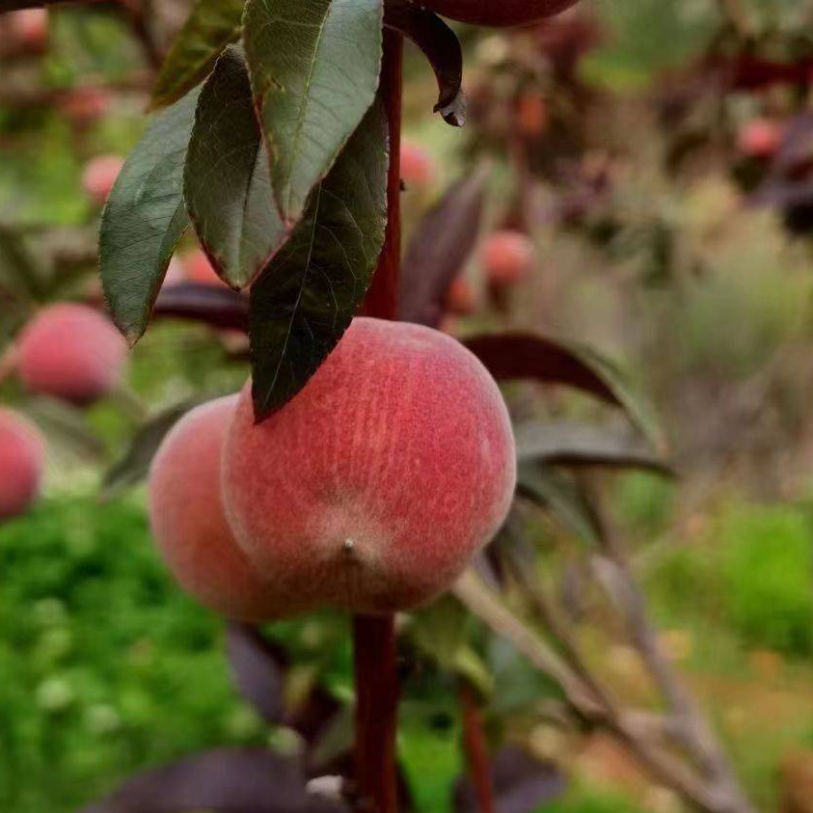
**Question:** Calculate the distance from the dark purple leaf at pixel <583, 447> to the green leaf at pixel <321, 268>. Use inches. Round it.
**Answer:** 8

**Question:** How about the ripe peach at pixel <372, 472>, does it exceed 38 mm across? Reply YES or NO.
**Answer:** YES.

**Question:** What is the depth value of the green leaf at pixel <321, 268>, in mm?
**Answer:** 443

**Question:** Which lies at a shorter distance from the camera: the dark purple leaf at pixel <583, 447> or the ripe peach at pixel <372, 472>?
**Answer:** ripe peach

